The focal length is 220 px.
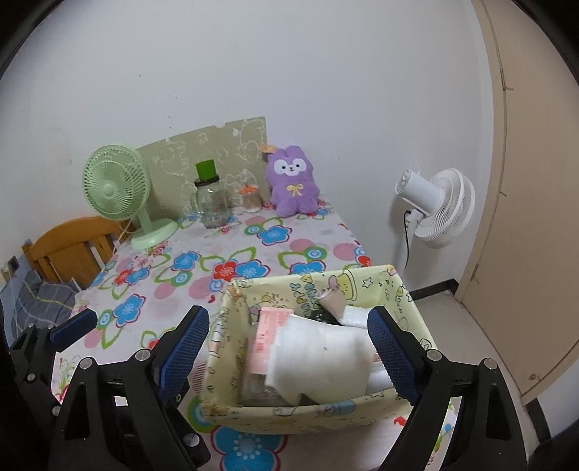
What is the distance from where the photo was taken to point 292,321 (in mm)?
182

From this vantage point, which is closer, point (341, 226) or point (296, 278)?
point (296, 278)

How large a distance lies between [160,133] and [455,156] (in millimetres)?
1147

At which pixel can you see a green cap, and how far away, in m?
[206, 170], 0.537 m

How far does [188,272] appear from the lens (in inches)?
17.53

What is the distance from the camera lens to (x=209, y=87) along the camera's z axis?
51.7 centimetres

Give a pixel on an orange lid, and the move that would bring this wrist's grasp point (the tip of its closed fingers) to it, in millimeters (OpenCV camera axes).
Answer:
(248,190), offset (-116, -204, 490)

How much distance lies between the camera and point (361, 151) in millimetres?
684

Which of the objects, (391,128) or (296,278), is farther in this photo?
(391,128)

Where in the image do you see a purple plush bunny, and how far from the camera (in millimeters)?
(291, 181), 592 millimeters

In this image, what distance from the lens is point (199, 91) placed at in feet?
1.703

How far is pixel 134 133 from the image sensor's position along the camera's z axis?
21.34 inches

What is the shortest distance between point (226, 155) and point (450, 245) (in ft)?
3.779

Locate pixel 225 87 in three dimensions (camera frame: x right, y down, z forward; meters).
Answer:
(-0.190, -0.488, 0.526)

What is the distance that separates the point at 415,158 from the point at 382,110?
9.13 inches

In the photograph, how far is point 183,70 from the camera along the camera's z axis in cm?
46.6

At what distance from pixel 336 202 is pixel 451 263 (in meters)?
0.863

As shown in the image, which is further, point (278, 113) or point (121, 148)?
point (278, 113)

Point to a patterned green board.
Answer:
(203, 152)

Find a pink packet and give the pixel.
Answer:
[266,335]

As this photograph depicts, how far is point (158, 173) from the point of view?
2.080 feet

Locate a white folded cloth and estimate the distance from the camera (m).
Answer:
[322, 355], 0.163 m

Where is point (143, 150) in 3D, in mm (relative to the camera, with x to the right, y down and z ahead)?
(-484, -330, 581)
